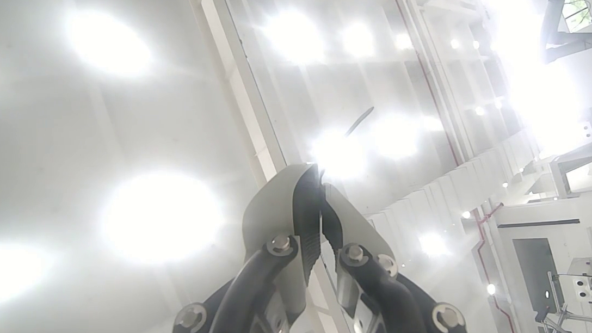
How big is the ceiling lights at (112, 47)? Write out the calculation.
Real size ≈ 127.7 cm
Endpoints: (73, 24), (144, 67)
Apparent size = √((144 − 73)² + (67 − 24)²) = 83 px
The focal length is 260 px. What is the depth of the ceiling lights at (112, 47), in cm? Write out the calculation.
Distance = focal length × real size / apparent size = 260 × 127.7 / 83 = 400.0 cm
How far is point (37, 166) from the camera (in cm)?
371.8
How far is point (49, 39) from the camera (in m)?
3.800
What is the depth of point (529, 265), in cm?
625.1
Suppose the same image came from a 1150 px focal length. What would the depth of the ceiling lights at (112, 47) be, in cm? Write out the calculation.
Distance = focal length × real size / apparent size = 1150 × 127.7 / 83 = 1769.3 cm
